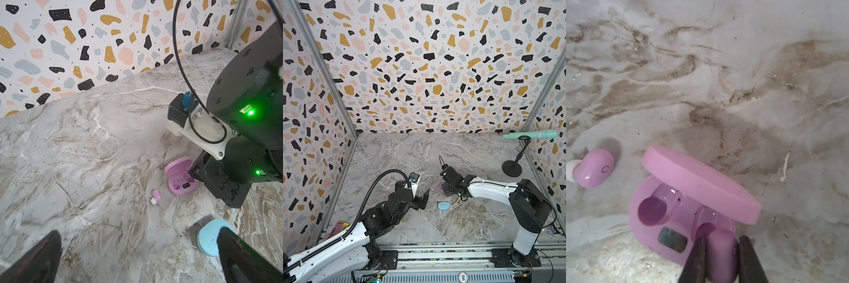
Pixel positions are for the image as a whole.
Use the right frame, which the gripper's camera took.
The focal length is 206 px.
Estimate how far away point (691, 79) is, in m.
0.136
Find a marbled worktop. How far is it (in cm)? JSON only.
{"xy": [846, 76], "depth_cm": 14.6}
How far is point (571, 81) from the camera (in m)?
0.129
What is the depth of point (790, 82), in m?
0.142
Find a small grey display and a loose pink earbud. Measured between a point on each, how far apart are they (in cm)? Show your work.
Small grey display: at (672, 240), depth ≈ 10.9 cm
Loose pink earbud: at (592, 168), depth ≈ 11.3 cm
Gap across the image ≈ 5.7 cm
Depth gap = 11.3 − 10.9 = 0.4 cm
Total distance = √(gap across the image² + depth gap²) = √(5.7² + 0.4²) = 5.7 cm
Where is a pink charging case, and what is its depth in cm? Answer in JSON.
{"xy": [652, 235], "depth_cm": 10.9}
